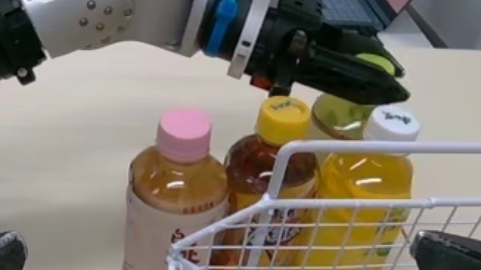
Input: The pink cap at (x=182, y=130): how wide (centimeters)?
Output: 3.0 cm
Input: Where along the depth axis is the white cap at (x=391, y=123), counting from the camera (centimeters)?
Output: 34.1 cm
